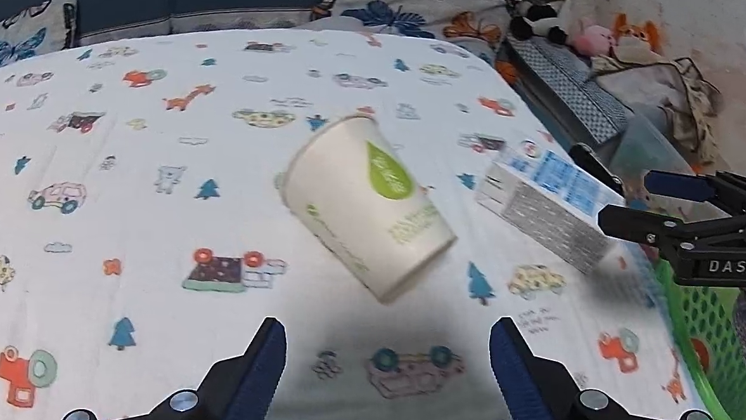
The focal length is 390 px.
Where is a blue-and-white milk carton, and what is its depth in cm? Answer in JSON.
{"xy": [551, 209], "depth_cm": 25.7}
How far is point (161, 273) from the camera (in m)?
0.19
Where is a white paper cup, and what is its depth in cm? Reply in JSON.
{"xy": [370, 206], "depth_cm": 18.6}
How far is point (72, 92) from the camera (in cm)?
27.3
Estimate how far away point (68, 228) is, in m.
0.19
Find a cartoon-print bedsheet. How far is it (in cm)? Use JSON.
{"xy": [69, 187], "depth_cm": 20.9}
